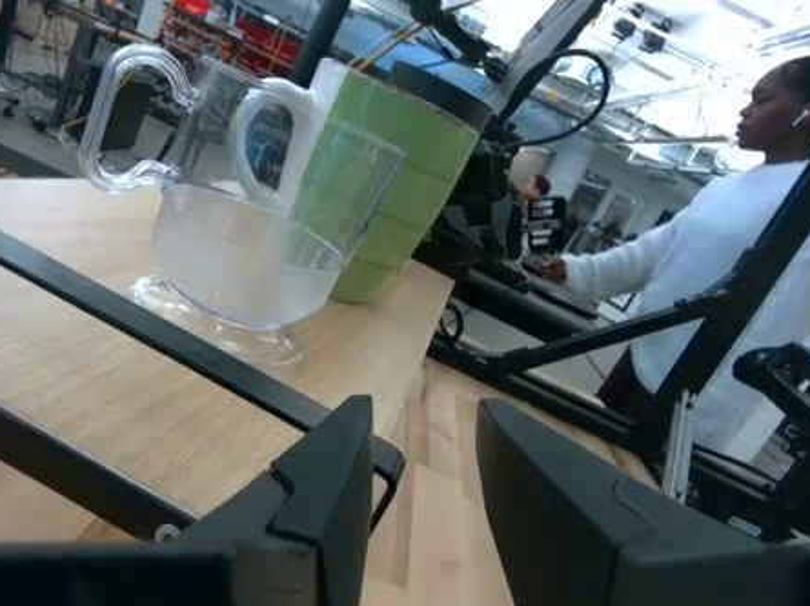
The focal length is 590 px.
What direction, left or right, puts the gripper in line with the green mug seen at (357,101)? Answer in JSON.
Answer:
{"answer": "left"}
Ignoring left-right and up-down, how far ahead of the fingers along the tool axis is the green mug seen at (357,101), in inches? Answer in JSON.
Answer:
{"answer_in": 7.3}
